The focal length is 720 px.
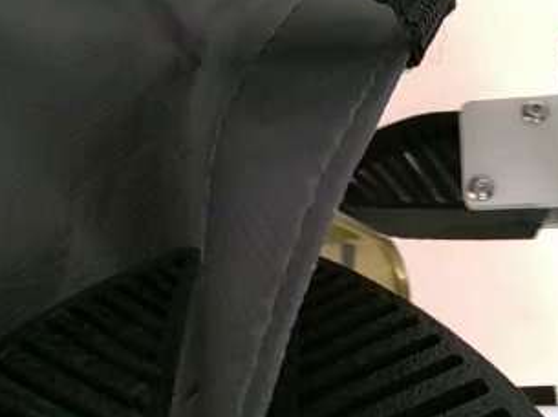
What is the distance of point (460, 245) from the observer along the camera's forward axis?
1.414 feet

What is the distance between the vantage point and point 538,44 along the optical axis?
19.68 inches

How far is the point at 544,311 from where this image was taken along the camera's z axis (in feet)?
1.487

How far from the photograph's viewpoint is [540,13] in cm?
50.7

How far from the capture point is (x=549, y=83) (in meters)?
0.497

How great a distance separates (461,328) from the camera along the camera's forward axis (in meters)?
0.421

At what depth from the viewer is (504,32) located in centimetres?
48.7
